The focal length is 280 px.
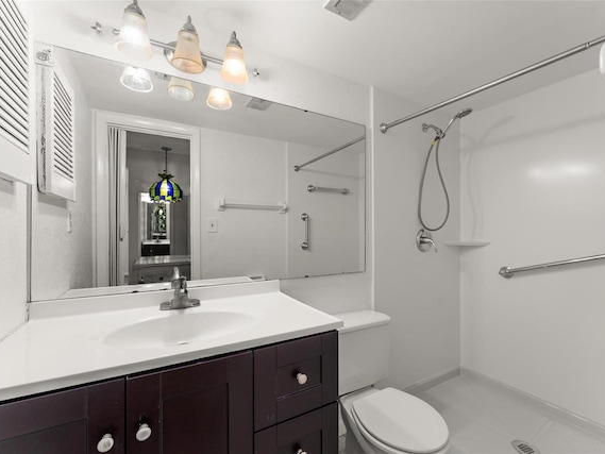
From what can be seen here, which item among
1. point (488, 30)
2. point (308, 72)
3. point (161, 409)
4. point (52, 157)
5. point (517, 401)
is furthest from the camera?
point (517, 401)

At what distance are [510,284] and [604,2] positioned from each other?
5.39 feet

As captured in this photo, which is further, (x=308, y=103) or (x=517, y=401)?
(x=517, y=401)

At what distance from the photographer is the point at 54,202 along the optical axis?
107 cm

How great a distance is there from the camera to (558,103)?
5.88 feet

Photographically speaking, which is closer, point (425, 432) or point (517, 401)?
point (425, 432)

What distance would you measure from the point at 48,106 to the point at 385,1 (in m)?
1.35

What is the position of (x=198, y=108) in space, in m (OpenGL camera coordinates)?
(-0.49, 0.56, -1.34)

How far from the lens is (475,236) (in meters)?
2.22

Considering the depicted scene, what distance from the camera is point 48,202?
1.04 metres

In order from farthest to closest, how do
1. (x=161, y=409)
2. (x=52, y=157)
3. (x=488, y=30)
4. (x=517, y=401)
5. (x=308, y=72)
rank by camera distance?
(x=517, y=401) > (x=308, y=72) > (x=488, y=30) > (x=52, y=157) > (x=161, y=409)

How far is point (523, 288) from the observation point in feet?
6.39

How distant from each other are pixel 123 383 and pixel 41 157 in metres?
0.83

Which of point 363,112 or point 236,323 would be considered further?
point 363,112

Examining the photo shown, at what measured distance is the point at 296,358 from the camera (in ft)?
2.90

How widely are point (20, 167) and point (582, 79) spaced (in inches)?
109

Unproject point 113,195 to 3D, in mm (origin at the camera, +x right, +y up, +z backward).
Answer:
(-777, 132, -1187)

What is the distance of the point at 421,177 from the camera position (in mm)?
2054

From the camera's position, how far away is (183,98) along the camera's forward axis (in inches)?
51.3

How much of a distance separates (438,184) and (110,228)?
2133 mm

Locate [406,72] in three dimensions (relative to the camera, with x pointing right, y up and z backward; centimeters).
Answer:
(64, 94, -170)

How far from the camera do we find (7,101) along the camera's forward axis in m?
0.76

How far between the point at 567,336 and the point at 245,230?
2.12 meters
